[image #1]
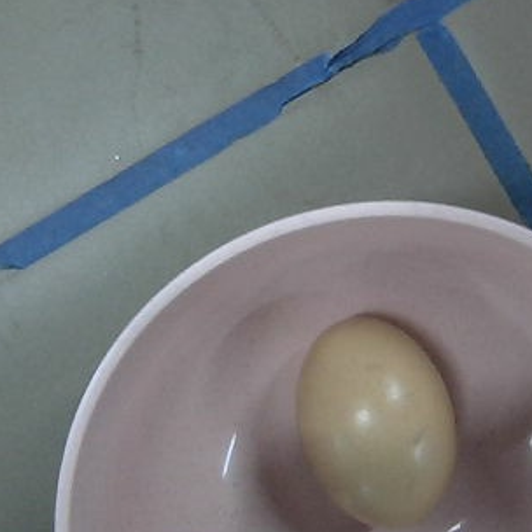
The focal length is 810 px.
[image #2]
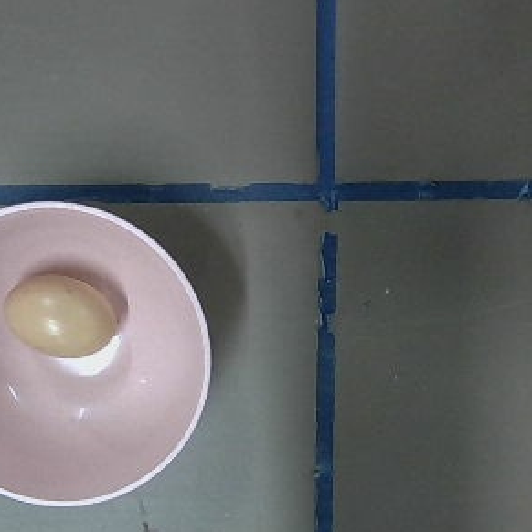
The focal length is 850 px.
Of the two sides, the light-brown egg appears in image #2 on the left.
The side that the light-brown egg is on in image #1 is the right.
